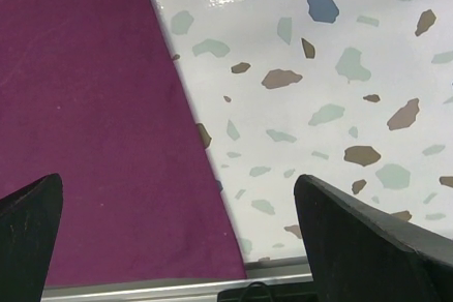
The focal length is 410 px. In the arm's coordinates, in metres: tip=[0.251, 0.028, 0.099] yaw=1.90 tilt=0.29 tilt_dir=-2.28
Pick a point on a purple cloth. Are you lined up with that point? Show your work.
Purple cloth: pixel (6, 62)
Going straight down, the gripper lands at: (205, 68)
Gap right in the image ≈ -0.117 m
Gap up in the image ≈ -0.003 m
Image right, in the arm's axes = (cos(yaw), sin(yaw)) = (cos(1.90), sin(1.90)) = (-0.323, 0.946)
Image up, in the arm's axes = (-sin(yaw), cos(yaw)) = (-0.946, -0.323)
Move = gap right × image right + gap up × image up = -0.117 × (-0.323, 0.946) + (-0.003) × (-0.946, -0.323) = (0.041, -0.110) m
Goal = tip + move = (0.251, 0.028) + (0.041, -0.110) = (0.292, -0.082) m
Length of the move = √(0.041² + (-0.110)²) = 0.117 m
Lined up (within 0.02 m)? 0.117 ≥ 0.02, so no
